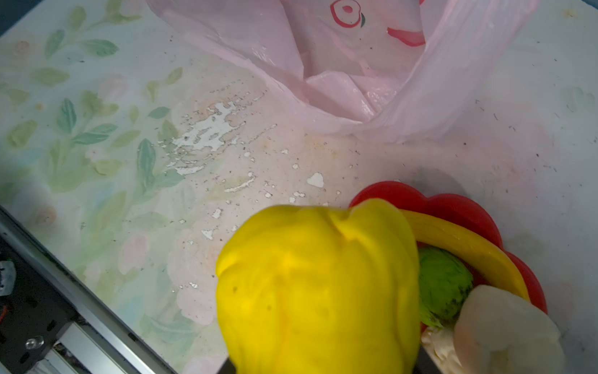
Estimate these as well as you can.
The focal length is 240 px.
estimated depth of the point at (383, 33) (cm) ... 34.5
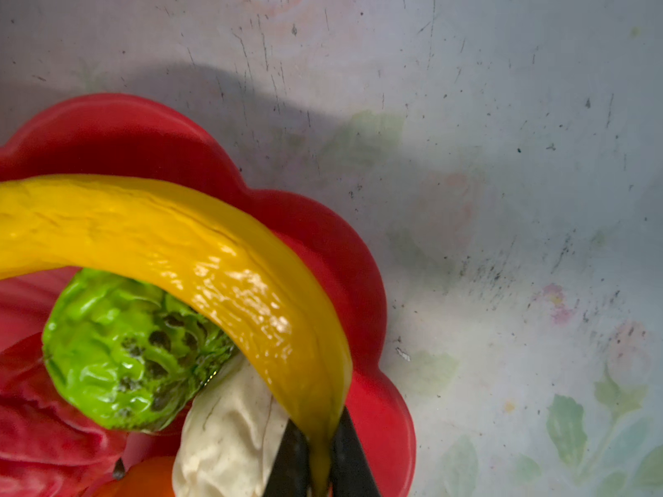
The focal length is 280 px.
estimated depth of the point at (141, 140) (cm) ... 10.3
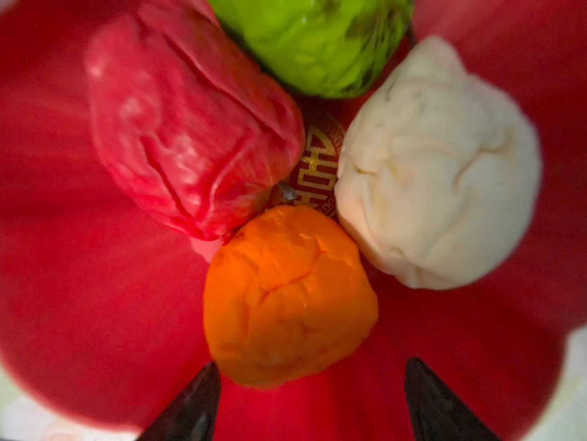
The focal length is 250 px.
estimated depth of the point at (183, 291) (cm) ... 13.2
